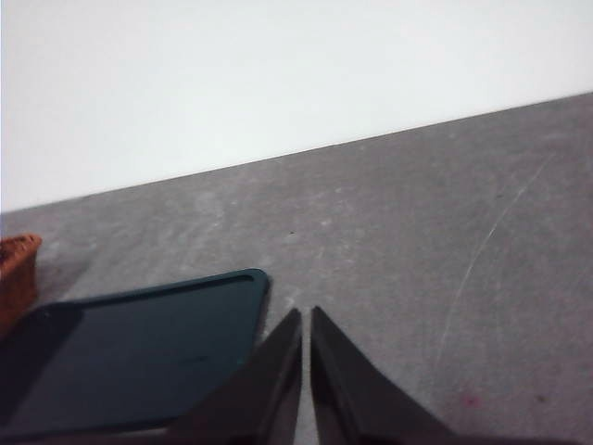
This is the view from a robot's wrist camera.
Project the fingertip-to-dark rectangle located at (140, 352) vector onto the approach axis: how long is it in mm? Number only. -> 184
Where does the dark rectangle located at (140, 352) sit, left or right, with respect to the gripper? -> left
